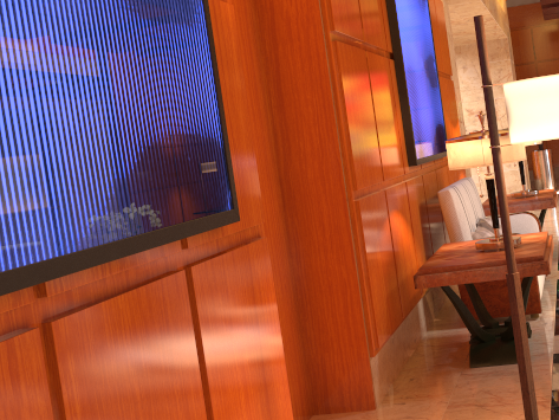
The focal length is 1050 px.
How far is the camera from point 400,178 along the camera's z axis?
21.8ft

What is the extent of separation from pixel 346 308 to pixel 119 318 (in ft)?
9.36

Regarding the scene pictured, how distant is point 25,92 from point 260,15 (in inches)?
128

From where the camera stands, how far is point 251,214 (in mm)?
3483

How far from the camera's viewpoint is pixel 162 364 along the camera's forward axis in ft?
8.65

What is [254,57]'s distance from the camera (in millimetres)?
5086

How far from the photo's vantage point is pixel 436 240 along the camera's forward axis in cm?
779

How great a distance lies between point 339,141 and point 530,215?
3743mm

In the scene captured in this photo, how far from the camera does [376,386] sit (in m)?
5.28

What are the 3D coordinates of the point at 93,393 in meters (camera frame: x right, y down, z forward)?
(-0.39, 0.39, 2.27)

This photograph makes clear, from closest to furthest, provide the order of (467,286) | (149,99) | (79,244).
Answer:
(79,244) → (149,99) → (467,286)

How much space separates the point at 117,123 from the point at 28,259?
54 cm

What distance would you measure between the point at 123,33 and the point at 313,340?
2.98 m

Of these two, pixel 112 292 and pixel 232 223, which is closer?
pixel 112 292

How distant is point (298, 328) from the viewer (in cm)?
523

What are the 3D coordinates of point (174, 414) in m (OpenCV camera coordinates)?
(-0.26, 0.51, 2.67)

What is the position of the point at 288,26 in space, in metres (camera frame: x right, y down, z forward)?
(0.05, -0.90, 5.15)

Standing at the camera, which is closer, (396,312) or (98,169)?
(98,169)

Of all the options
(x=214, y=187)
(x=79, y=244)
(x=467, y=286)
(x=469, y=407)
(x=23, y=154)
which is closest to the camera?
(x=23, y=154)

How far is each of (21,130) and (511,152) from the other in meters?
4.18

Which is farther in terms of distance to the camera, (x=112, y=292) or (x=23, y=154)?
(x=112, y=292)

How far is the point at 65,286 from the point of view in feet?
7.26

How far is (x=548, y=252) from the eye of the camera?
18.8ft
